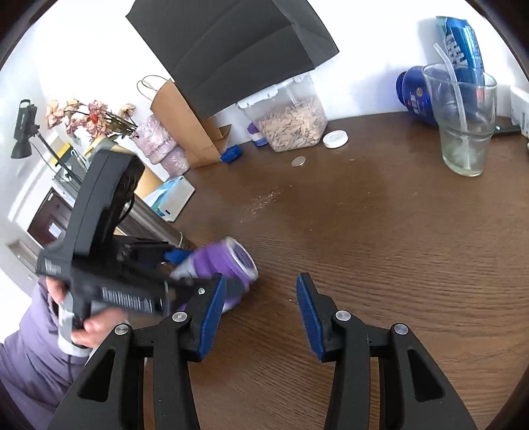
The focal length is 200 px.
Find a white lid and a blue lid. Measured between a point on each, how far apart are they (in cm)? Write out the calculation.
White lid: pixel (335, 139), depth ~ 27.1 cm
Blue lid: pixel (234, 151), depth ~ 43.8 cm
Gap in the image plane ~ 17.6 cm
Depth gap = 43.8 - 27.1 = 16.7 cm
Total distance = sqrt(gap in the image plane**2 + depth gap**2) = sqrt(17.6**2 + 16.7**2) = 24.3 cm
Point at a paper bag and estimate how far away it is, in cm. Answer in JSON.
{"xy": [202, 141], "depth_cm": 46.7}
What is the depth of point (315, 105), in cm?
29.0
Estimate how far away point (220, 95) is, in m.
0.267
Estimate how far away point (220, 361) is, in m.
0.159
